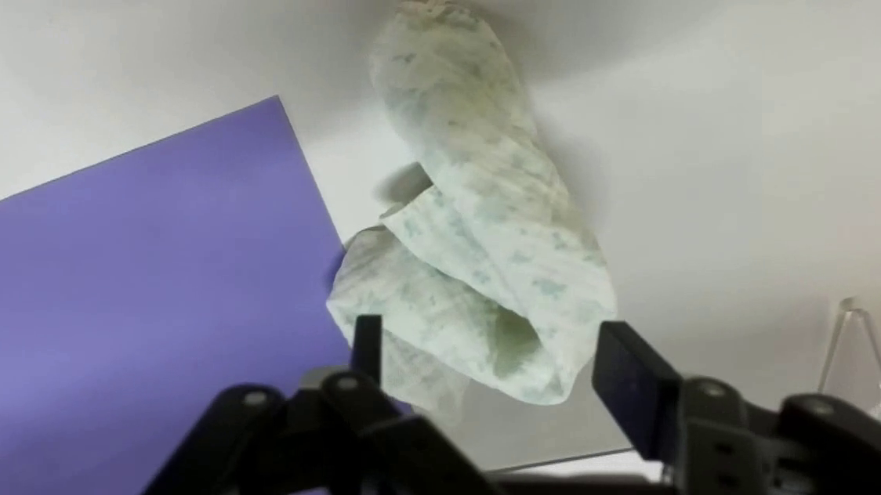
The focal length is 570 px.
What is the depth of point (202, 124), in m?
0.29
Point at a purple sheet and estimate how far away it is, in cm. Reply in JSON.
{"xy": [119, 294], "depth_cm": 30.5}
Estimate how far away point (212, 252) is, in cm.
30.9
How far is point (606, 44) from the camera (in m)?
0.32
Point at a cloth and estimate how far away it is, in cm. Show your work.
Pixel: (477, 271)
Opposite edges: (339, 270), (555, 166)
Size in pixels = √((555 - 339)² + (270 - 166)²) = 240 px
Real size ≈ 12.8 cm
Distance = focal length × real size / size in pixels = 570 × 12.8 / 240 = 30.4 cm
